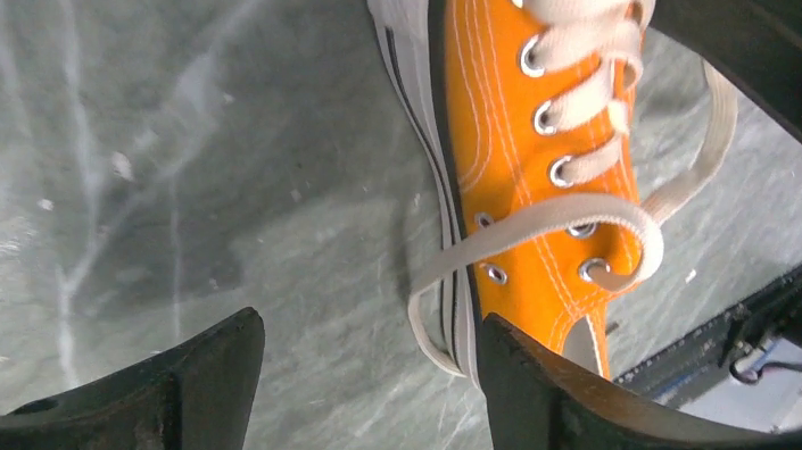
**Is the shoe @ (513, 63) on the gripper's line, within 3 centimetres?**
no

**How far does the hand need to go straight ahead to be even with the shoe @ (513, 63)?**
3.0 centimetres

